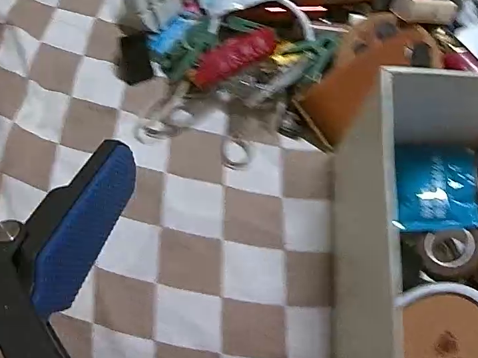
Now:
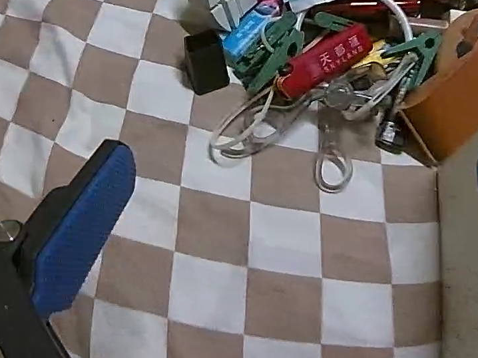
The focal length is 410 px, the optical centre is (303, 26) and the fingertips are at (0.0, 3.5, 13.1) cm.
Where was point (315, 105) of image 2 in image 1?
[225, 96]
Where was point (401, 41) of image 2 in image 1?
[302, 42]
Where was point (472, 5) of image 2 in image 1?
[374, 11]
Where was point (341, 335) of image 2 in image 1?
[240, 290]
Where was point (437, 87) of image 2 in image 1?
[331, 82]
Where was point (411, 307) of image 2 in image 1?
[302, 272]
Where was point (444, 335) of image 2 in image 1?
[335, 301]
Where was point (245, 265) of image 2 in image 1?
[159, 225]
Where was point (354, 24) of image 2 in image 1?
[263, 27]
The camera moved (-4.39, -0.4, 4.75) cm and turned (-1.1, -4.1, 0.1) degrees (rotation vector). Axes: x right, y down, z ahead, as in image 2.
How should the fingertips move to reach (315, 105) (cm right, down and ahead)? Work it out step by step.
In image 1: (225, 96)
Lens distortion: small
With the camera's turn undone = (225, 96) rotated by (1.1, 4.1, -0.1) degrees = (255, 87)
Shift in x = 255 - 315 = -60 px
Pixels from centre = 255 - 303 = -48 px
Depth = (focal length * move right - pixels from centre * move ahead) / shift = (410 * (-4.39) - (-48) * 4.75) / (-60) = (-1799.9 - (-228)) / (-60) = -1571.9 / (-60) = 26.2 cm
Right of the camera = (x - centre x) * depth / focal length = (315 - 303) * 26.2 / 410 = 0.8 cm
Down from the camera = (y - centre y) * depth / focal length = (105 - 26) * 26.2 / 410 = 5.0 cm
Offset = (right, down, depth) - fingertips = (0.8, 5.0, 26.2) - (0.0, 3.5, 13.1) = (0.8, 1.5, 13.1) cm
If I closed now, would that point be between the fingertips? no
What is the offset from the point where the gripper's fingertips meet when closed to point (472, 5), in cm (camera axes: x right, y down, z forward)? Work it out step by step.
In image 1: (374, 11)
Lens distortion: too large to triangulate
Depth ~ 29.5 cm
Right of the camera ~ 12.9 cm
Down from the camera ~ -1.6 cm
Offset = (right, down, depth) - fingertips = (12.9, -1.6, 29.5) - (0.0, 3.5, 13.1) = (12.9, -5.1, 16.4) cm
If I closed now, would that point be between the fingertips? no
